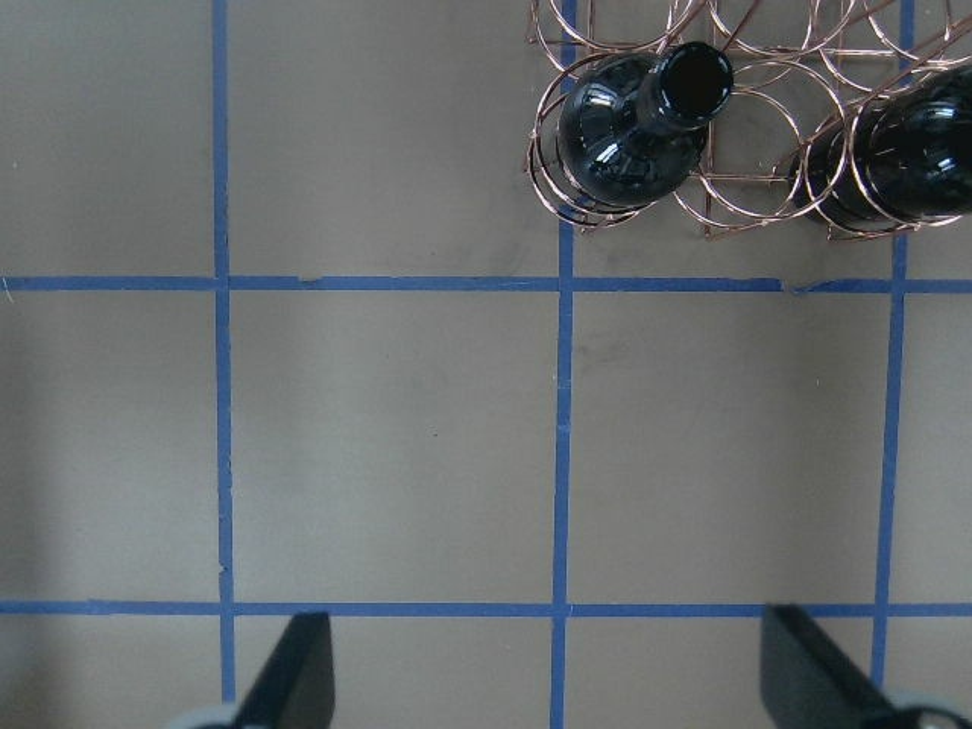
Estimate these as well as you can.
Input: Relative move from jaws to the bottle at (656, 128)?
(1) 5.1 centimetres to the left / 13.8 centimetres down / 12.0 centimetres forward
(2) 5.1 centimetres to the right / 13.8 centimetres up / 12.0 centimetres forward
(3) 5.1 centimetres to the left / 13.8 centimetres up / 12.0 centimetres forward
(4) 5.1 centimetres to the right / 13.8 centimetres down / 12.0 centimetres forward
Output: 2
